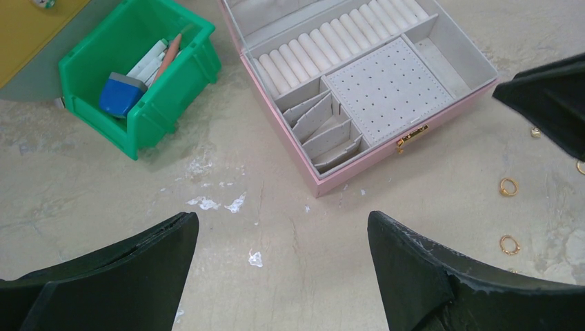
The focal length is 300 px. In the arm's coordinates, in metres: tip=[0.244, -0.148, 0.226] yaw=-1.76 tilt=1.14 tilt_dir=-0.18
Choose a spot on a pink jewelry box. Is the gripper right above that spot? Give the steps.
Pink jewelry box: at (383, 96)
Where the gripper would land: (295, 244)
Error right in the picture ~ 0.097 m
Error up in the picture ~ 0.149 m
Picture right, in the arm's axes = (cos(yaw), sin(yaw)) = (cos(-1.76), sin(-1.76)) = (-0.188, -0.982)
Picture up, in the arm's axes = (-sin(yaw), cos(yaw)) = (0.982, -0.188)
Move = error right * picture right + error up * picture up = 0.097 * (-0.188, -0.982) + 0.149 * (0.982, -0.188) = (0.128, -0.123) m
New position = tip + move = (0.244, -0.148) + (0.128, -0.123) = (0.372, -0.271) m
Length of the move = sqrt(0.128**2 + (-0.123)**2) = 0.178 m
Lined up (within 0.02 m)? 0.178 >= 0.02, so no
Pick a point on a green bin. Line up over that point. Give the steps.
Green bin: at (145, 21)
Where the gripper would land: (295, 244)
Error right in the picture ~ -0.195 m
Error up in the picture ~ 0.279 m
Picture right, in the arm's axes = (cos(yaw), sin(yaw)) = (cos(-1.76), sin(-1.76)) = (-0.188, -0.982)
Picture up, in the arm's axes = (-sin(yaw), cos(yaw)) = (0.982, -0.188)
Move = error right * picture right + error up * picture up = -0.195 * (-0.188, -0.982) + 0.279 * (0.982, -0.188) = (0.311, 0.139) m
New position = tip + move = (0.244, -0.148) + (0.311, 0.139) = (0.555, -0.009) m
Length of the move = sqrt(0.311**2 + 0.139**2) = 0.341 m
Lined up before moving (within 0.02 m)? 0.341 >= 0.02, so no
